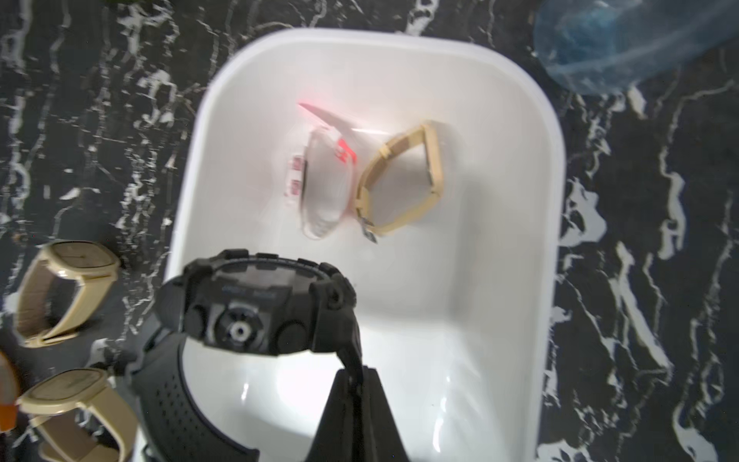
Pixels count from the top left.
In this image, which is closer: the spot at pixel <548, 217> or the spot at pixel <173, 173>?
The spot at pixel <548, 217>

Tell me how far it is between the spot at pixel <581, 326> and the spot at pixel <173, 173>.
12.2 inches

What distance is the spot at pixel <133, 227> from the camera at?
7.9 inches

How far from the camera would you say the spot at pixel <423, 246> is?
7.1 inches

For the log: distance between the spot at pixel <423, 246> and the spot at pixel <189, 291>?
5.6 inches

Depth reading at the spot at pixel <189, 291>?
2.8 inches

